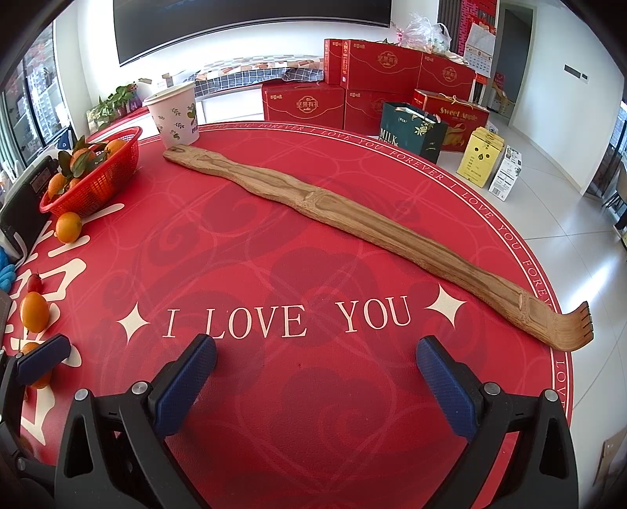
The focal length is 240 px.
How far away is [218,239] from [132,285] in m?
0.07

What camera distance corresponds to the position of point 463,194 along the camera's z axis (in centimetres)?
19.3

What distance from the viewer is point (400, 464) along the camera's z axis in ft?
0.25

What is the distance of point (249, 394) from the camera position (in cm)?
9.8

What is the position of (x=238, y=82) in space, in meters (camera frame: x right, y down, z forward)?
(-0.429, -1.023, 0.994)

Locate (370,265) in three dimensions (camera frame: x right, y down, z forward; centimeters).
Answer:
(3.3, -0.1, 14.2)

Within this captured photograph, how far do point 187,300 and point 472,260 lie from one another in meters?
0.19

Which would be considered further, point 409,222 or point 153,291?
point 409,222

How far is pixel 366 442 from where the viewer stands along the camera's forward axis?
0.278ft

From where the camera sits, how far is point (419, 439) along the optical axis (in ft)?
0.27

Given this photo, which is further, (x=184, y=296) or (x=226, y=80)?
(x=226, y=80)

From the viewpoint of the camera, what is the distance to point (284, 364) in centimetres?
10.7

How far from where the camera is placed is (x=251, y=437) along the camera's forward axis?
3.37 inches

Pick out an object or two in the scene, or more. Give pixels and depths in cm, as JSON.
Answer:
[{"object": "flowered cup", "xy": [174, 116], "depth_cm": 21.3}, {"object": "long wooden back scratcher", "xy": [353, 231], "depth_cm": 15.2}]

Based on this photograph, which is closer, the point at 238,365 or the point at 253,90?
the point at 238,365

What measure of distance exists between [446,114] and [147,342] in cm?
141.4

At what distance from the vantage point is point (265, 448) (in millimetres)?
83

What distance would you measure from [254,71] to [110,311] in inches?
55.10
